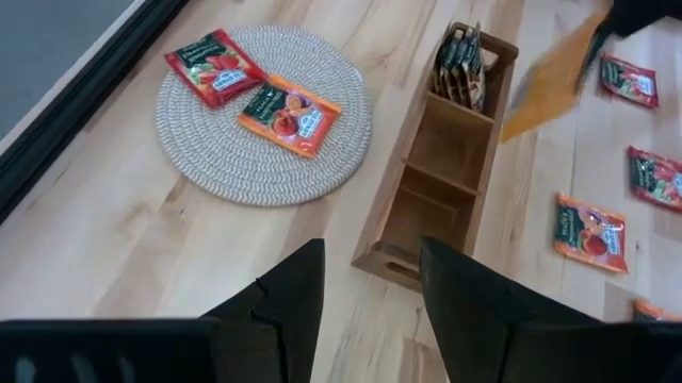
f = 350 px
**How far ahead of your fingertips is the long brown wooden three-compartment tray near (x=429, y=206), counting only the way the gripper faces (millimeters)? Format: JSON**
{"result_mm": 195}

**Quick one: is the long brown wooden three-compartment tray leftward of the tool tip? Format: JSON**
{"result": false}

